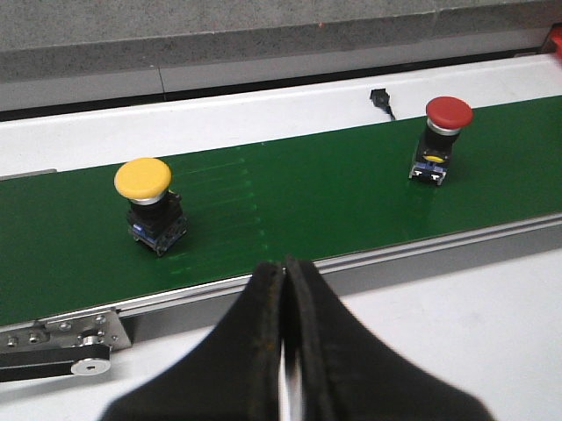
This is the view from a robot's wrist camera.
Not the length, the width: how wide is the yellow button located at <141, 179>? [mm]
37 mm.

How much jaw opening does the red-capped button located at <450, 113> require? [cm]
3.5 cm.

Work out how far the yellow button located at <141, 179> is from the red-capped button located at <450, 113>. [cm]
24.5 cm.

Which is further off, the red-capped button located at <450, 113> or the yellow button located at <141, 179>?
The red-capped button.

